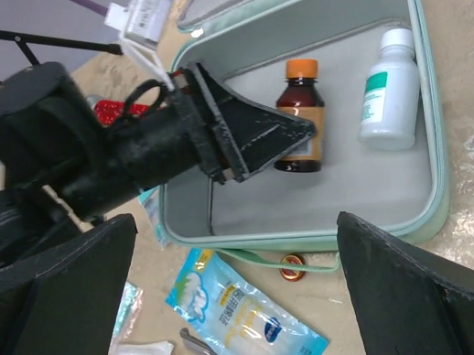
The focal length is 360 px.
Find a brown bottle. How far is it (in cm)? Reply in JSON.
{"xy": [299, 100], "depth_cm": 31.3}
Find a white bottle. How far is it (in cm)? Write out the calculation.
Pixel: (391, 97)
Edges: (386, 149), (397, 29)
Size in the image = √((397 − 386)² + (149 − 29)²) = 121 px
Actual size ≈ 10.4 cm
Distance = focal length × actual size / size in the image = 360 × 10.4 / 121 = 30.9 cm
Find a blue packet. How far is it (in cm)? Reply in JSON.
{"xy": [271, 349], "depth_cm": 34.0}
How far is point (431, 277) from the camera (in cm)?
8.0
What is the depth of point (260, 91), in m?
0.421
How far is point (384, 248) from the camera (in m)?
0.102
